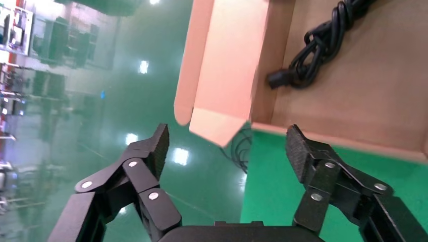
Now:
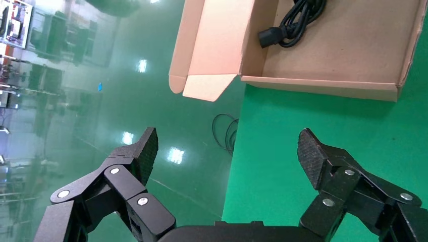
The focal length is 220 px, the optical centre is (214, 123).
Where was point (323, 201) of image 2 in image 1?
on the gripper
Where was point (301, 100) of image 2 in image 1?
hidden
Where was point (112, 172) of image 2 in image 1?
on the gripper
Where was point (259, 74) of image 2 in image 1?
[269, 119]
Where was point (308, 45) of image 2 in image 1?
[322, 88]
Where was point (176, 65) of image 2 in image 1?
[181, 96]
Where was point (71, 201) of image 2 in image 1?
on the gripper
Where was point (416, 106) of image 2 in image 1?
out of view
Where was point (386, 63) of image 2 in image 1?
[410, 118]
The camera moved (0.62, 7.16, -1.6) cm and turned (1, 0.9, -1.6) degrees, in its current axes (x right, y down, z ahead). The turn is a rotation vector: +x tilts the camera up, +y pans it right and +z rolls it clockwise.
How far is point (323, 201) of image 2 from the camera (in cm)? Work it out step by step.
In image 1: it moves with the camera, so can't triangulate
Depth by eye ≈ 8.5 cm
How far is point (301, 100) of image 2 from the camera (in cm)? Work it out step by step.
In image 1: hidden, so can't triangulate
Depth by eye ≈ 30.0 cm
